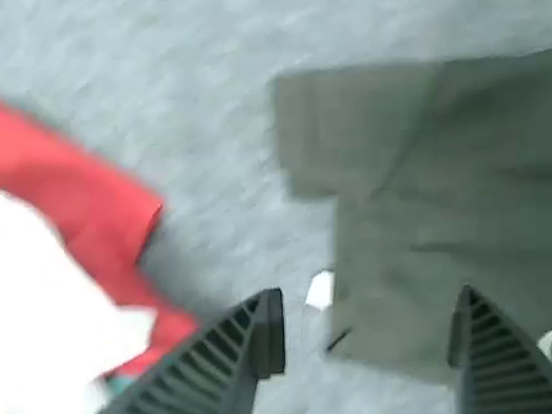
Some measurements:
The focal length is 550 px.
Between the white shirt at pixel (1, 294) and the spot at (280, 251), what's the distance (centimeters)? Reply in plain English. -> In the real scene, the white shirt at pixel (1, 294) and the spot at (280, 251) are separated by 11.6 cm, point to point.
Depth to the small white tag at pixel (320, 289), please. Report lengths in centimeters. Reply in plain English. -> The distance from the camera to the small white tag at pixel (320, 289) comes out to 26.0 cm.
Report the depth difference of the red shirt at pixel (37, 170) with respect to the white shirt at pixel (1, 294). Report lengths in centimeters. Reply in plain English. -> Measured from the camera, the red shirt at pixel (37, 170) sits behind the white shirt at pixel (1, 294) by 5.6 cm.
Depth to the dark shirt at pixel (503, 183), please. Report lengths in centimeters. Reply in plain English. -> In camera coordinates, the dark shirt at pixel (503, 183) has a depth of 24.7 cm.
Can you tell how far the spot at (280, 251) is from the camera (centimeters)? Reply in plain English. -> From the lens, the spot at (280, 251) is about 26.5 cm away.
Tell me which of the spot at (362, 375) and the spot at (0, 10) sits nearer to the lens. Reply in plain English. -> Comparing the spot at (362, 375) with the spot at (0, 10), the nearer to the camera is the spot at (362, 375).
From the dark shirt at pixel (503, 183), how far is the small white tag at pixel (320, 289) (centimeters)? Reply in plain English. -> Taking depth into account, the dark shirt at pixel (503, 183) and the small white tag at pixel (320, 289) are 9.7 cm apart.
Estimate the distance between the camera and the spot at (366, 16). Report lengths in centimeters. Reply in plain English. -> In this image, the depth of the spot at (366, 16) is roughly 26.6 cm.
